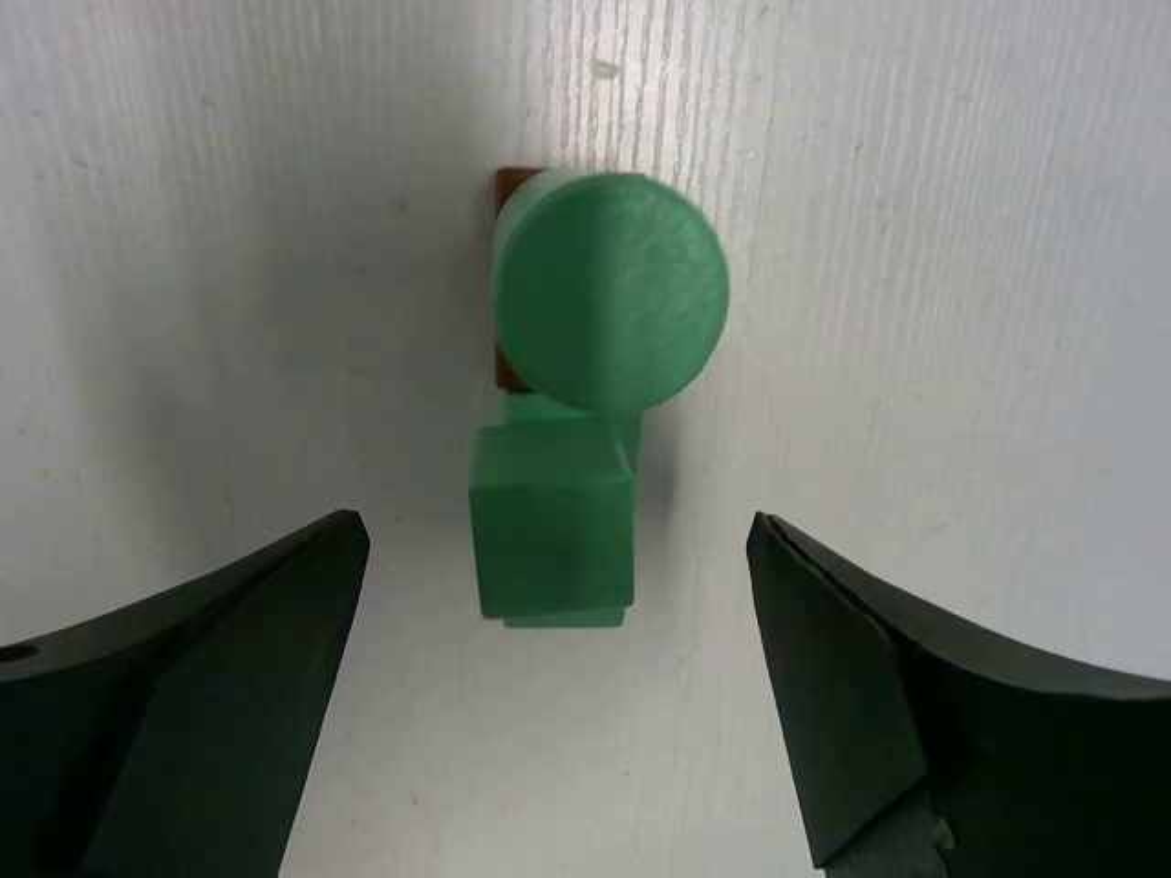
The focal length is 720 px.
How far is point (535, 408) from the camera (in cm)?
15.1
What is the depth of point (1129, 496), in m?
0.214
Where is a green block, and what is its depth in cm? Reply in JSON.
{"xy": [551, 480], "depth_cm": 12.8}
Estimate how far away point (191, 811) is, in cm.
8.6
